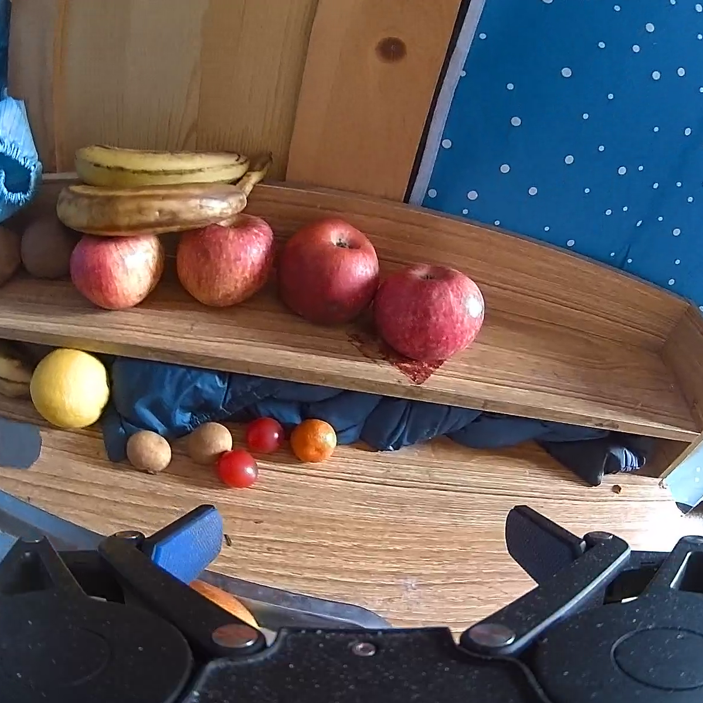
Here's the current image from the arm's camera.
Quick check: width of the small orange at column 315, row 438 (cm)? Maybe 3.1 centimetres.
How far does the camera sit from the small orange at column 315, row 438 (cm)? It's roughly 28.6 centimetres from the lens.
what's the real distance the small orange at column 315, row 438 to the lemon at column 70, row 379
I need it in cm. They're about 17.1 centimetres apart.
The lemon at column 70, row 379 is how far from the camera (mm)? 243 millimetres or so.
